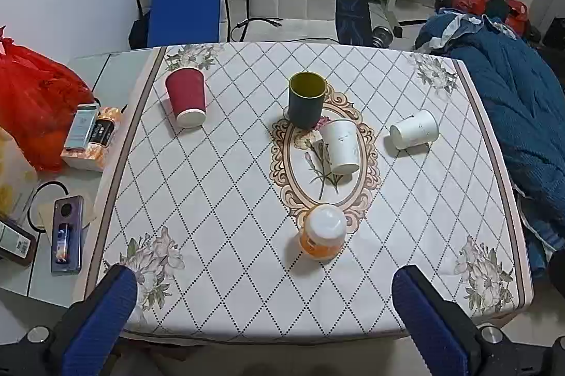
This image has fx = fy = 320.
1. Which of the phone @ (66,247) or the dark cup @ (307,88) survives longer if the picture is cropped upward from its bottom?
the dark cup
2. Which way, right or left in the image, would the white paper cup @ (339,135) be shoved if the phone were pushed straight into it?
right
3. Someone behind the camera is looking at the phone. Which way should they turn their head to see the dark cup @ (307,88), right or left?
right
